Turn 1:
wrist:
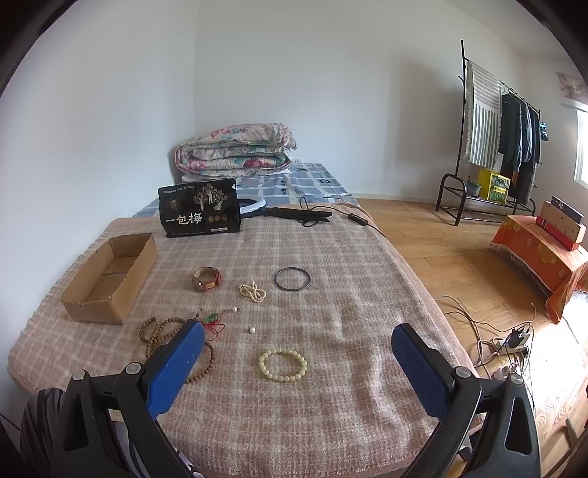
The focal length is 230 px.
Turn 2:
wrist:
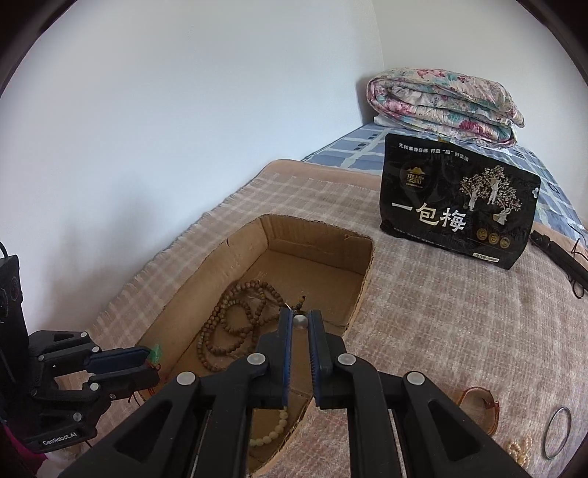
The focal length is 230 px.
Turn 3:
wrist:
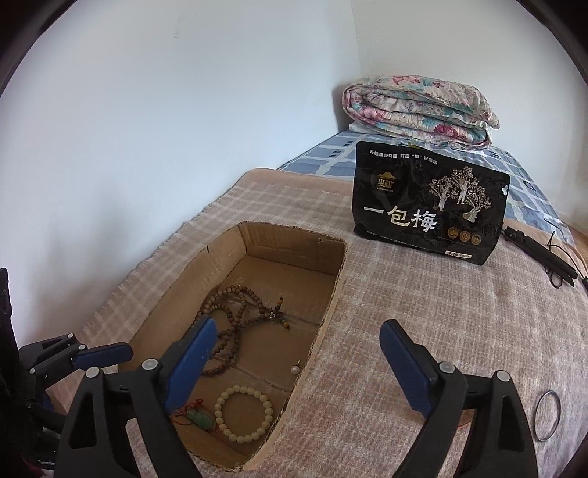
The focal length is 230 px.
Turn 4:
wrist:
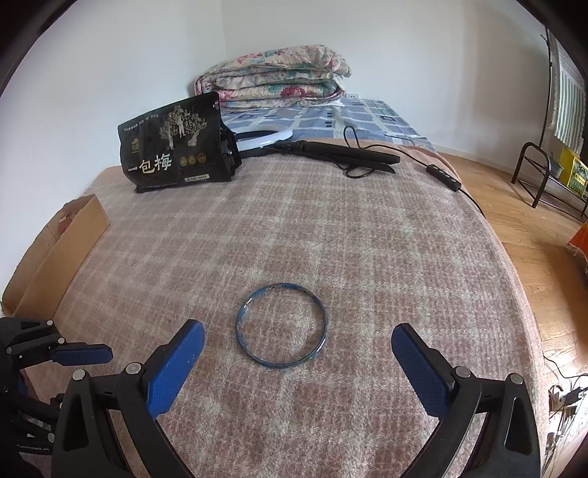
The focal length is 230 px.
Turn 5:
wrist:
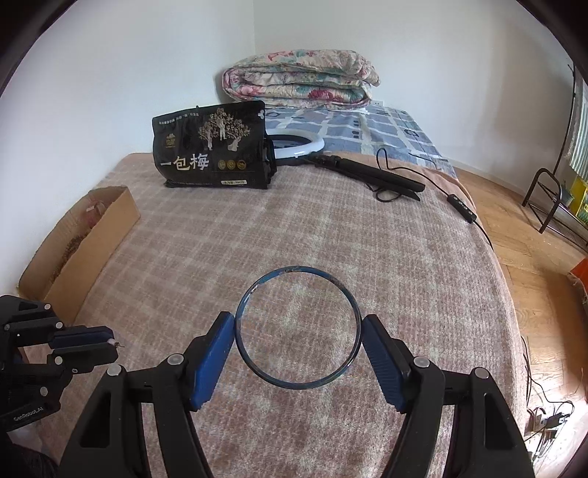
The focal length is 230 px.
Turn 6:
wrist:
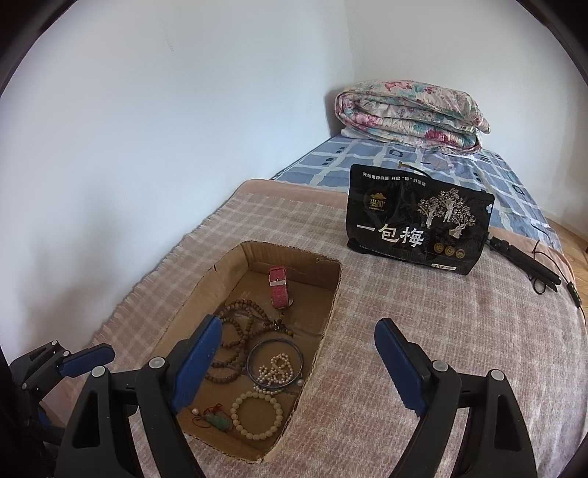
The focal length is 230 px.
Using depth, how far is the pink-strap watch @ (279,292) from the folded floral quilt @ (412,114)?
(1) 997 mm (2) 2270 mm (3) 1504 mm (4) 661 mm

1

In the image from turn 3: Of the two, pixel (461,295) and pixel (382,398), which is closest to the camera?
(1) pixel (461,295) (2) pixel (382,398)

2

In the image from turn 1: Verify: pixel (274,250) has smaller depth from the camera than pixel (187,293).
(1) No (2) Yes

1

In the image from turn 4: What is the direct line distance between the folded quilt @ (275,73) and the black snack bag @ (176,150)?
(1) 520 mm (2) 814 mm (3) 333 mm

2

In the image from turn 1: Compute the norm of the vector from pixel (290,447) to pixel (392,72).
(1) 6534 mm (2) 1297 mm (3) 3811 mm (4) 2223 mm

4

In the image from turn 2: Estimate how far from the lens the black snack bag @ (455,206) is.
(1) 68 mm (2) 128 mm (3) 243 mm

3

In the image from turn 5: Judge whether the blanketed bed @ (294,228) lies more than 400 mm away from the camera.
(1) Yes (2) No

2

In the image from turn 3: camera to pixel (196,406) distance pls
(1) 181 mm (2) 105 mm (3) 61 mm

1

